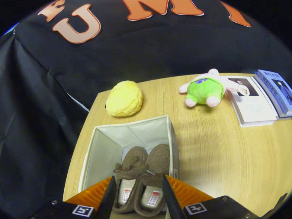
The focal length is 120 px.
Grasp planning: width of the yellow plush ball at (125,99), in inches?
Just about 5.4 inches.
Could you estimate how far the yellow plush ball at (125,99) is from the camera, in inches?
Its depth is about 16.8 inches.
